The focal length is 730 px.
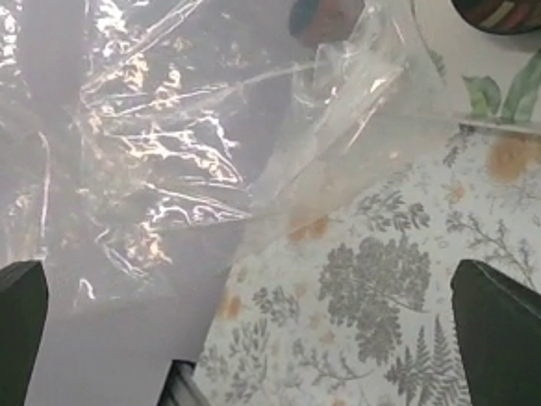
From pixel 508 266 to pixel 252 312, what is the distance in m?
0.355

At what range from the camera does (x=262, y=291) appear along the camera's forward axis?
78.3 cm

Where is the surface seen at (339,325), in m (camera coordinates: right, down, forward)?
(0.060, 0.106, 0.640)

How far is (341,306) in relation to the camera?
0.645 metres

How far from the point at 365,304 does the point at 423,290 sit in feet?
0.233

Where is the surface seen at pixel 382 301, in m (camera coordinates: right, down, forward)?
(0.091, 0.079, 0.596)

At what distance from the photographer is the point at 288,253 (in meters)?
0.758

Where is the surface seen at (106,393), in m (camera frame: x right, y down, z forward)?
(-0.201, 0.234, 0.894)

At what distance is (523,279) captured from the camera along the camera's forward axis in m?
0.474

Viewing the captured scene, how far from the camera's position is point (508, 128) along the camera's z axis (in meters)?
0.505

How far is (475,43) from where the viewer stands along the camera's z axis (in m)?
0.573

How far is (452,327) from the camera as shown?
51.8 centimetres

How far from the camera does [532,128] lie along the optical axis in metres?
0.496

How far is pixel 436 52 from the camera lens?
2.028ft
